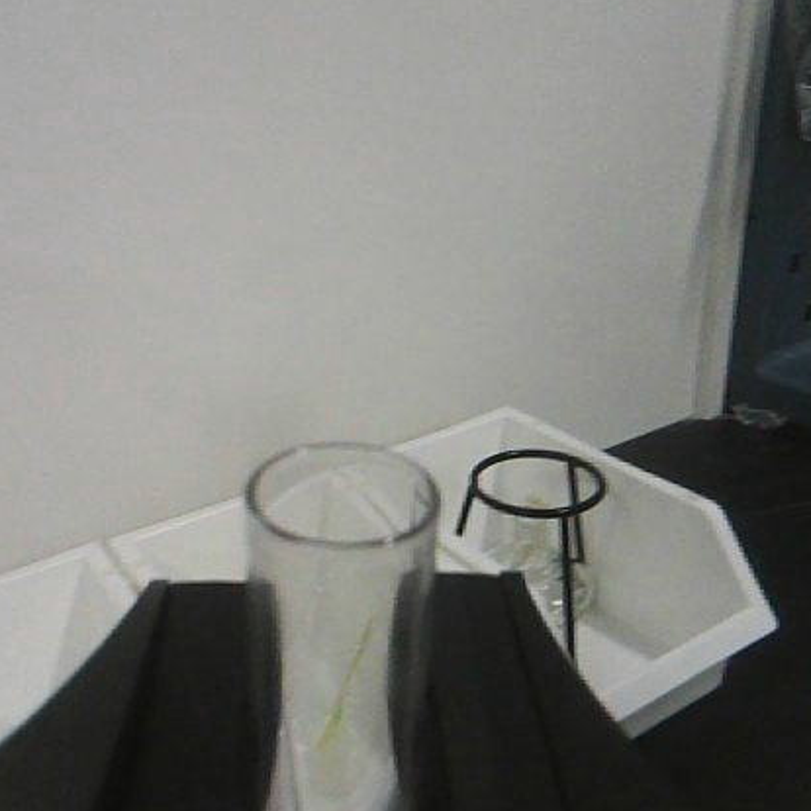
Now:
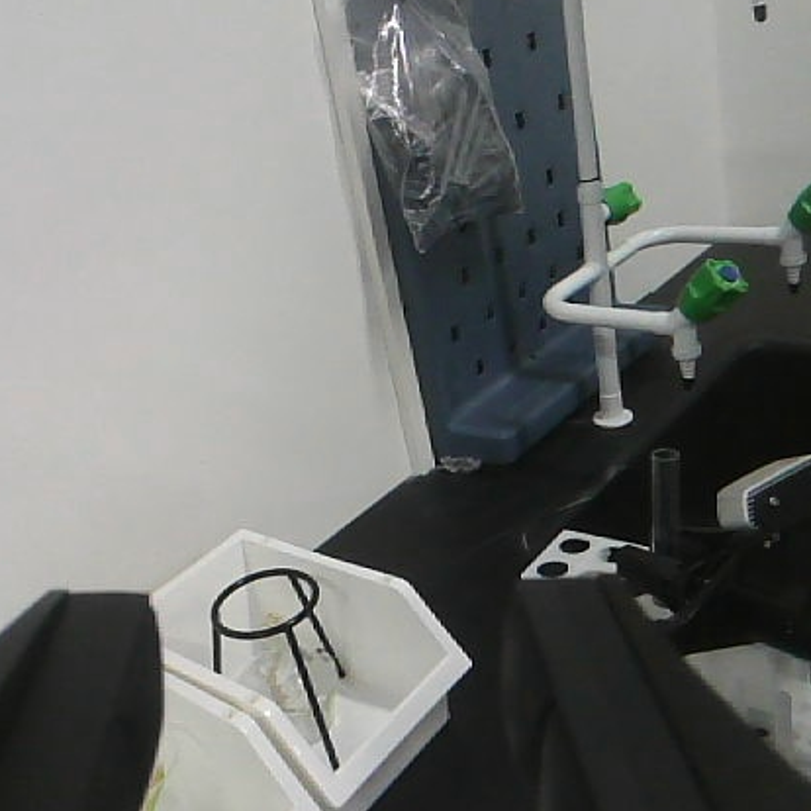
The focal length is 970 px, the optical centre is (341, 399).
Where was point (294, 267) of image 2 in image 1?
[641, 126]
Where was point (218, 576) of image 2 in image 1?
[469, 449]
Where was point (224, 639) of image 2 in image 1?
[476, 505]
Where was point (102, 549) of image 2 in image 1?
[348, 381]
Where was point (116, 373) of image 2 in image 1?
[418, 185]
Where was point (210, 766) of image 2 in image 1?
hidden
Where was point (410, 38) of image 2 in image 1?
out of view
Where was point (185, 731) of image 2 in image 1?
hidden
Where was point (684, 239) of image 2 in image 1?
out of view
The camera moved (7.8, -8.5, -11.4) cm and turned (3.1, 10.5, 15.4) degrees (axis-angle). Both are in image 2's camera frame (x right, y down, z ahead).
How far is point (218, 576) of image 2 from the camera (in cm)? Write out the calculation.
In image 1: (469, 449)
Lens distortion: small
With the camera's turn undone = (469, 449) rotated by (-3.1, -10.5, -15.4) degrees = (308, 489)
Shift in x = 308 − 218 = 90 px
Pixels from centre = 308 − 341 = -33 px
Depth = (focal length × move right − pixels from centre × move ahead) ÷ shift = (970 × 7.8 − (-33) × (-11.4)) ÷ 90 = (7566 − 376.2) ÷ 90 = 7189.8 ÷ 90 = 79.9 cm
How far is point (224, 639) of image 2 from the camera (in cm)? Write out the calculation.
In image 1: (476, 505)
Lens distortion: small
With the camera's turn undone = (476, 505) rotated by (-3.1, -10.5, -15.4) degrees = (330, 541)
Shift in x = 330 − 224 = 106 px
Pixels from centre = 330 − 341 = -11 px
Depth = (focal length × move right − pixels from centre × move ahead) ÷ shift = (970 × 7.8 − (-11) × (-11.4)) ÷ 106 = (7566 − 125.4) ÷ 106 = 7440.6 ÷ 106 = 70.2 cm
